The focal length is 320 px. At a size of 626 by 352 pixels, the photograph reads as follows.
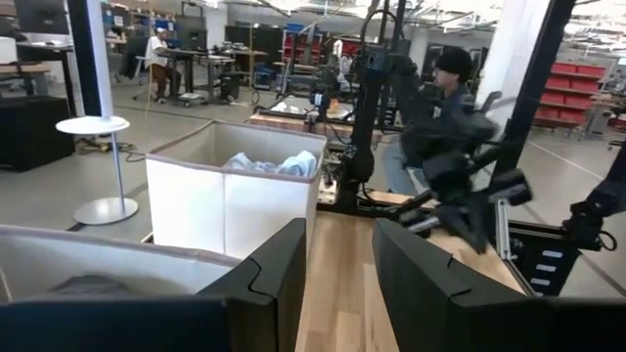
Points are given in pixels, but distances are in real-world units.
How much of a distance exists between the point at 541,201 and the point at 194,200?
3466mm

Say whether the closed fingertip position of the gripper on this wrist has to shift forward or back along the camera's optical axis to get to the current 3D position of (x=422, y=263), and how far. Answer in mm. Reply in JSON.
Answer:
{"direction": "back", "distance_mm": 38}

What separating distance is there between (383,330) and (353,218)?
36.0cm

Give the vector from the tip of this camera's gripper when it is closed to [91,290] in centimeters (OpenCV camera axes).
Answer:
(-20.2, 7.7, 16.0)

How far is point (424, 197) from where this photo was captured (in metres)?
0.797

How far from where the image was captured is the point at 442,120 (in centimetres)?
53.8

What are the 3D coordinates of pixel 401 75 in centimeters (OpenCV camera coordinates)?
(17.3, -20.6, 63.1)

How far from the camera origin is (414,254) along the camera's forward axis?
76 millimetres

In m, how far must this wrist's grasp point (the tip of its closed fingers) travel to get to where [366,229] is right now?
0.692

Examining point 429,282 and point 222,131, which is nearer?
point 429,282

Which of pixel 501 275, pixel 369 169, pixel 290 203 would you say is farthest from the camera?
pixel 369 169

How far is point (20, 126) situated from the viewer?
2.563 m

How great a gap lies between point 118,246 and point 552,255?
3.156 ft

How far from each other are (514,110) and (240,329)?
2.729 feet

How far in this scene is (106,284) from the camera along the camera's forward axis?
11.26 inches

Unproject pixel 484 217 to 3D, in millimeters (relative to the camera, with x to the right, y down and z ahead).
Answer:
(244, 56, 452)

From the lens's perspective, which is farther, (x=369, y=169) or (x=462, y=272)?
(x=369, y=169)

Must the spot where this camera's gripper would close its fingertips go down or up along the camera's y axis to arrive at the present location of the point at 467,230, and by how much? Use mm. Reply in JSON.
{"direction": "down", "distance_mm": 53}

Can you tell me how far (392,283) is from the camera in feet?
0.281

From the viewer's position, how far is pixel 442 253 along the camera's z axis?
7.7cm

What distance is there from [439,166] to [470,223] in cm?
9.2

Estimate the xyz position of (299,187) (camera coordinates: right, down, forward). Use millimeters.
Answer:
(-24, 14, 505)

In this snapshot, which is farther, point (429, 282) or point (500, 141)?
point (500, 141)

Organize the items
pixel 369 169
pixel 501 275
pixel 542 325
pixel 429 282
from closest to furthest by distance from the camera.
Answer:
pixel 542 325
pixel 429 282
pixel 501 275
pixel 369 169

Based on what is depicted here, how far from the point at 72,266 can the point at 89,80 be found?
2.097 metres

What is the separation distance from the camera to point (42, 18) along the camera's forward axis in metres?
3.056

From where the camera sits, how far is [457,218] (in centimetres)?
45.4
